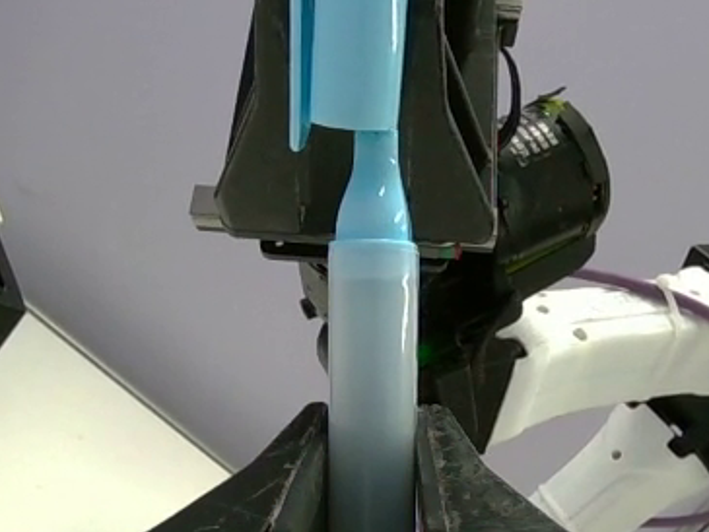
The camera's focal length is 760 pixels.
1. What distance separates pixel <436, 288> from the camera?
A. 31.3 cm
B. 54.8 cm
C. 17.9 cm
A.
2. What distance separates pixel <665, 66> from the camera?
A. 45.2 cm
B. 18.9 cm
C. 29.2 cm
D. 70.0 cm
D.
3. What distance separates pixel <278, 420> from the camera?
A. 172.5 cm
B. 79.8 cm
B.
4. What distance separates pixel <447, 228> from the camera?
A. 18.4 cm
B. 33.4 cm
A.
